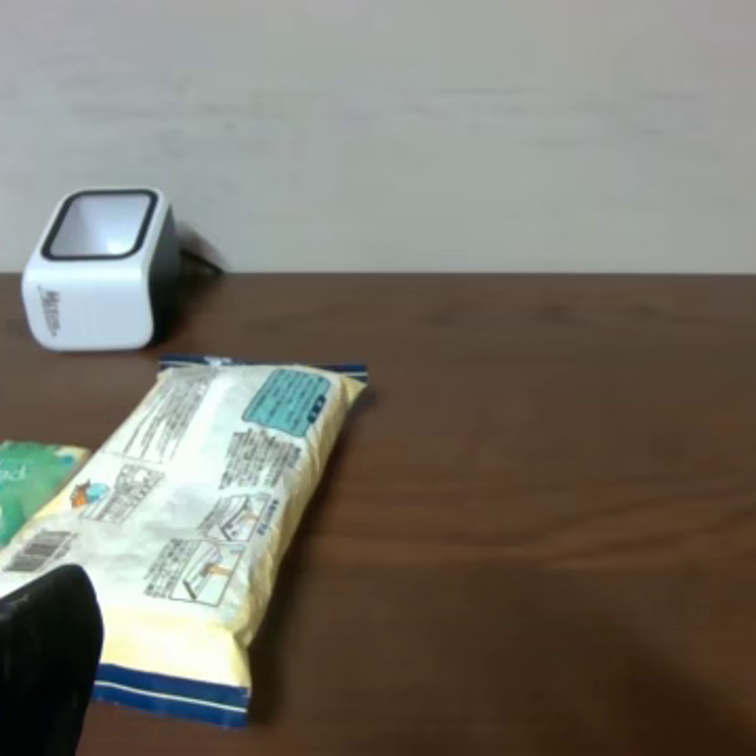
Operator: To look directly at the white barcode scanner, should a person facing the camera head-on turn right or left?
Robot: right
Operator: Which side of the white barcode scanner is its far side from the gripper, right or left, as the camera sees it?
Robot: left
